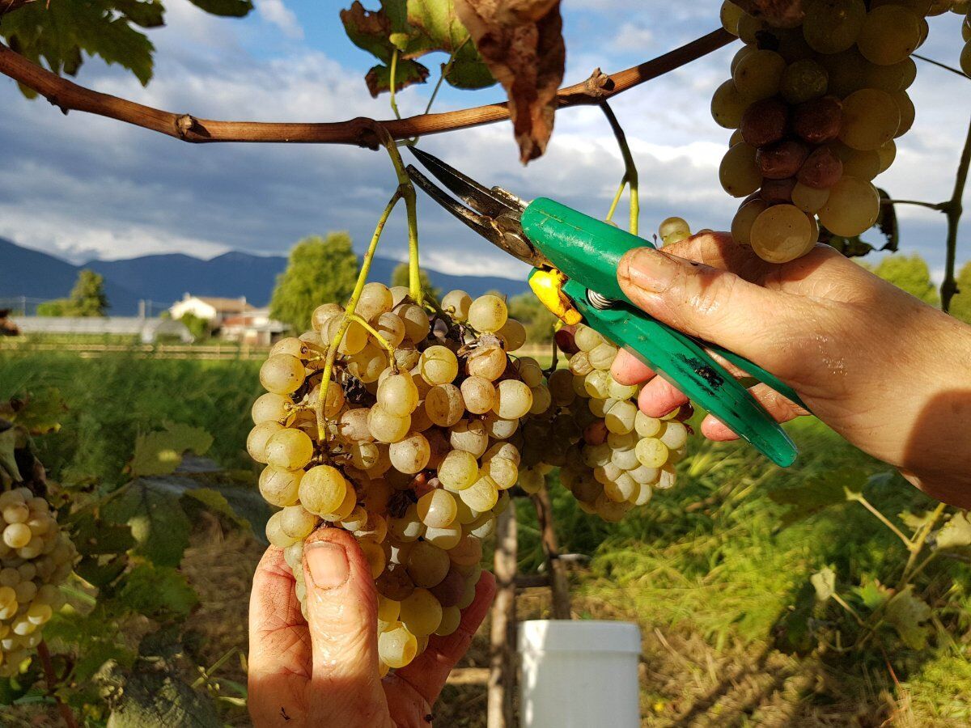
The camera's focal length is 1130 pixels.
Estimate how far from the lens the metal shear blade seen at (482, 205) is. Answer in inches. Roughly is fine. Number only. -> 19
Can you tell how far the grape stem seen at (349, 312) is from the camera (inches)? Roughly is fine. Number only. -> 16
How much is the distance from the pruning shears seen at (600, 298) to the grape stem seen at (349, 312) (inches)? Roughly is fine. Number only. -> 4
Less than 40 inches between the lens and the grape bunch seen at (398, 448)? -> Yes
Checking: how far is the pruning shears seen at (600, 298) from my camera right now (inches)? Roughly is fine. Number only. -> 18
